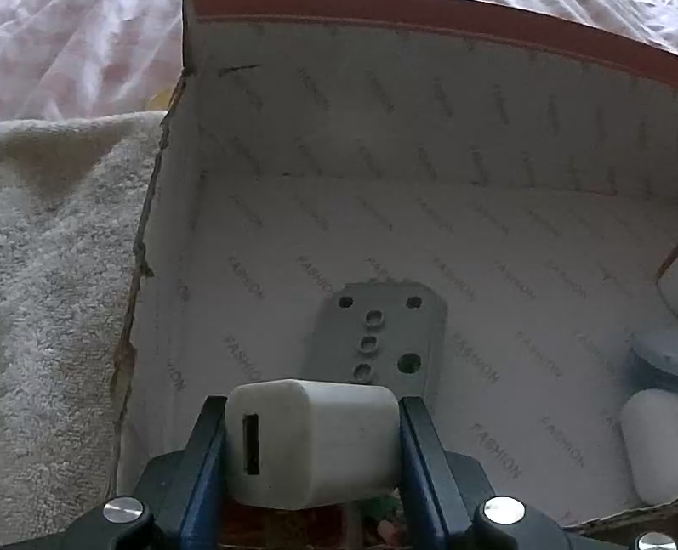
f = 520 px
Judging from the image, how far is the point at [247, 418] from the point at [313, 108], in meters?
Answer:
Just about 0.140m.
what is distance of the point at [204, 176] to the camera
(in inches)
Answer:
That's 8.8in.
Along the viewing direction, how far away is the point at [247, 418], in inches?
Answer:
About 3.9in.
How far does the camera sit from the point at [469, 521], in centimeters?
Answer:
7.5cm.
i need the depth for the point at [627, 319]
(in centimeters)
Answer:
That's 20.2cm.
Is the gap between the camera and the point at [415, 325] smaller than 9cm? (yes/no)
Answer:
no
